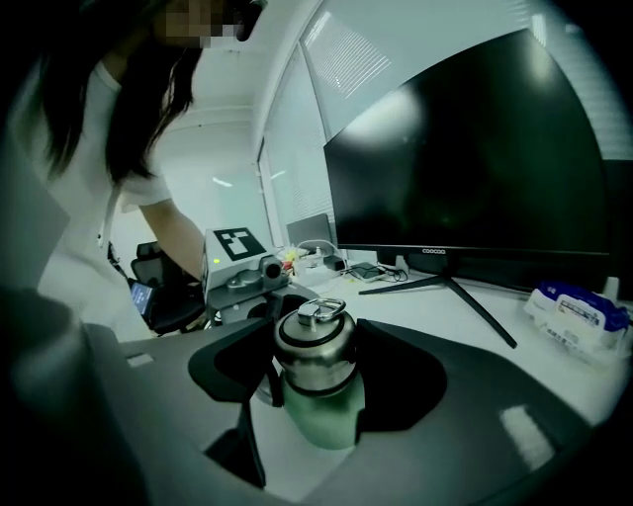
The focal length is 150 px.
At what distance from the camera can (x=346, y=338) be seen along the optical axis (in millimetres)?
76

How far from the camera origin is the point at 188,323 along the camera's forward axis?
88.2 centimetres

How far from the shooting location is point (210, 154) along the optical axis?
212.3 centimetres

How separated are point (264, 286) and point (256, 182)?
281.4 centimetres

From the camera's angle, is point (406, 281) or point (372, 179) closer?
point (372, 179)

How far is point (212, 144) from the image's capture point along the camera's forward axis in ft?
6.917

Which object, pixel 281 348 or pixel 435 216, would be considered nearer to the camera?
pixel 281 348

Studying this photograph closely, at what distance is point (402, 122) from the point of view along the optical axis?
0.221m

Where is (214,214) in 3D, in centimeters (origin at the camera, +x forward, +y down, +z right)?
(227.7, -56.8, -180.3)

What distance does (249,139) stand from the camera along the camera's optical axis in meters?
2.351

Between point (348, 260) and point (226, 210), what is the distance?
249.2cm

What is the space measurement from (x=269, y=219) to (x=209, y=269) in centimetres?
252.0

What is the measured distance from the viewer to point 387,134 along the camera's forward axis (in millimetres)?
259

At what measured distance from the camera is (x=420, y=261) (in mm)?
334

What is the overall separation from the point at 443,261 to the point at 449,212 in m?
0.136

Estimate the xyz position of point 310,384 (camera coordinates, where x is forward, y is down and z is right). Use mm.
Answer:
(68, 80, -4)

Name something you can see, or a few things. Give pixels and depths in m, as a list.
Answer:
- lid (313, 347): 0.068 m

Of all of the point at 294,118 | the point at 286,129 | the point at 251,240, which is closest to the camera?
the point at 251,240
